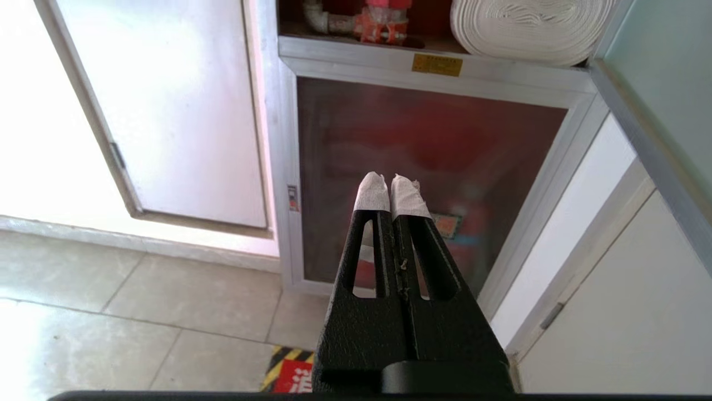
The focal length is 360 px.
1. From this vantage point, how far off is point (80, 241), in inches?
approximately 59.5 inches
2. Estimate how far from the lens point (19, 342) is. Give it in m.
approximately 1.184 metres
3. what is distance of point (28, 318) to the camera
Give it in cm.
approximately 124.2 centimetres
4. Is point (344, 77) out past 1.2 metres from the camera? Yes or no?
no
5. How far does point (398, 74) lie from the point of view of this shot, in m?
approximately 0.726 metres
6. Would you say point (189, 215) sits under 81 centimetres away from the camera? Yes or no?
no
